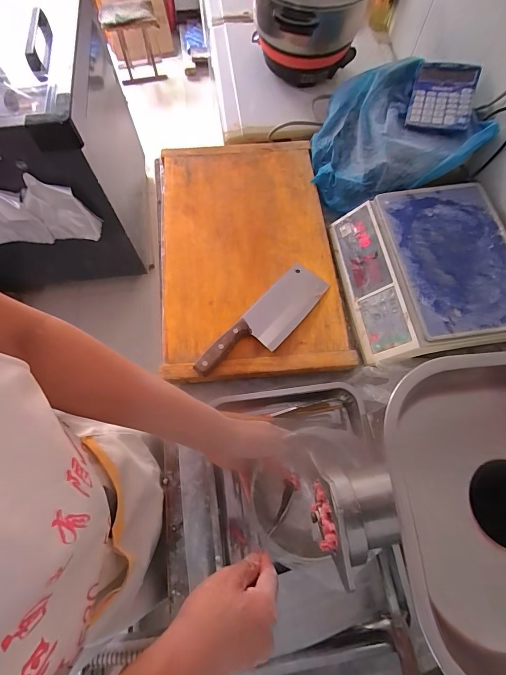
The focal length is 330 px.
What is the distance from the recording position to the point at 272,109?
1.043m

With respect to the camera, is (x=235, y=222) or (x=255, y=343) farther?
(x=235, y=222)

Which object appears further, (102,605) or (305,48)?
(305,48)

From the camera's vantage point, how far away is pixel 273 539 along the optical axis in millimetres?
451

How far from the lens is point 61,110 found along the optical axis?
0.857m

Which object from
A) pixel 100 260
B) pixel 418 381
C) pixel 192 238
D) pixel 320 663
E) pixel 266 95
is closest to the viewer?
pixel 418 381

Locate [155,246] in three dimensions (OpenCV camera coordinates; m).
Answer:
(-0.569, -0.532, 1.898)

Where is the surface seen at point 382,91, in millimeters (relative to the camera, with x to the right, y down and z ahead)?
(280, -532, 704)

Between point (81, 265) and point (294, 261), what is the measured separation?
1.119 metres

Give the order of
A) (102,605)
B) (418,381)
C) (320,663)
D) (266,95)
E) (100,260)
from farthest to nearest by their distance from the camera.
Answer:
(100,260), (266,95), (320,663), (102,605), (418,381)

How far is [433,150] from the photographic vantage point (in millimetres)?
659

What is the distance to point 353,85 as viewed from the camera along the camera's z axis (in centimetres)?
72.8

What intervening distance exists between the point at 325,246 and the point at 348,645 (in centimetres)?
68.4

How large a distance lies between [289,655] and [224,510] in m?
0.206

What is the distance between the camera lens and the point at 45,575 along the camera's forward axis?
0.232m

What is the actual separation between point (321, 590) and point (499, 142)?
0.916 m

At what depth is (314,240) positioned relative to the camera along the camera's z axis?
714 mm

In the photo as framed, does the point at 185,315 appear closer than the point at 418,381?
No

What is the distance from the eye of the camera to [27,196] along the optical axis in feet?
3.382

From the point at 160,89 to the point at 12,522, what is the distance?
274.5 centimetres

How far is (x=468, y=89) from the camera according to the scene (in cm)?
66.6

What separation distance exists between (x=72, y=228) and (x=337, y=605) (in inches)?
50.24

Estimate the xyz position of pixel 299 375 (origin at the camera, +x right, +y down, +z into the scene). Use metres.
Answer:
(0.090, 0.072, 0.625)
